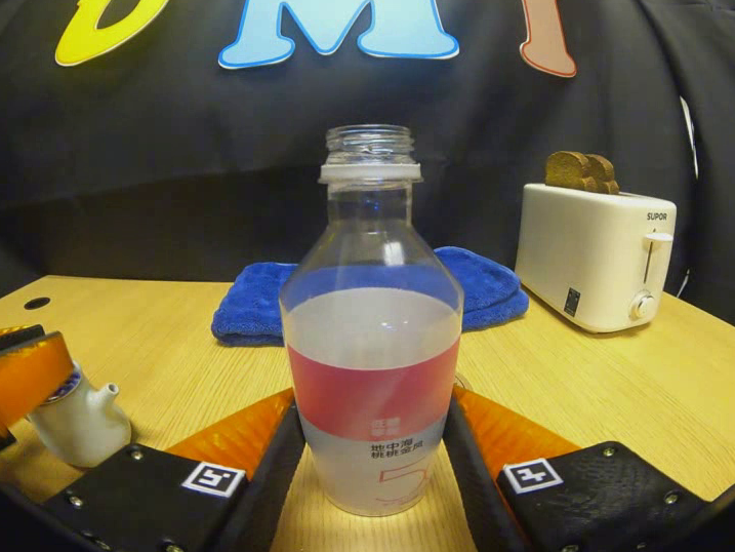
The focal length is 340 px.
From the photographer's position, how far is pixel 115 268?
0.434 metres

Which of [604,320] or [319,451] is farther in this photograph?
[604,320]

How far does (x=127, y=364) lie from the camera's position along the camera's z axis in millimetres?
239

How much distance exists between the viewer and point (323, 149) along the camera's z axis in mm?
391

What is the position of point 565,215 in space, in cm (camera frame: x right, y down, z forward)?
(21.6, -7.0, 30.3)

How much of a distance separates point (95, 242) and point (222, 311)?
353mm

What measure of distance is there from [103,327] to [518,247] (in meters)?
0.565

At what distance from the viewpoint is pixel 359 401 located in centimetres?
9.5

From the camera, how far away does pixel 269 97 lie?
355 millimetres

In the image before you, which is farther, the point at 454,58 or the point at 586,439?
the point at 454,58

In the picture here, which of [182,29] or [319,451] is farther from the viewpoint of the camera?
[182,29]

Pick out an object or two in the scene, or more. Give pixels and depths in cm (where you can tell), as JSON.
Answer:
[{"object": "teapot", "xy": [81, 424]}, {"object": "water bottle", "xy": [373, 355]}, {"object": "white toaster", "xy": [596, 268], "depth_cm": 26.0}]

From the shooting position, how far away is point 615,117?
0.419m

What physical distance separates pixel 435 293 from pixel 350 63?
1.361ft

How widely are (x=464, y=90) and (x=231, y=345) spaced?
46.8 centimetres

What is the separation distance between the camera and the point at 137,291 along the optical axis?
0.408 meters

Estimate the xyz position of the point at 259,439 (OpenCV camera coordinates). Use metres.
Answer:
(-0.038, 0.068, 0.100)

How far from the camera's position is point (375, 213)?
9.7cm
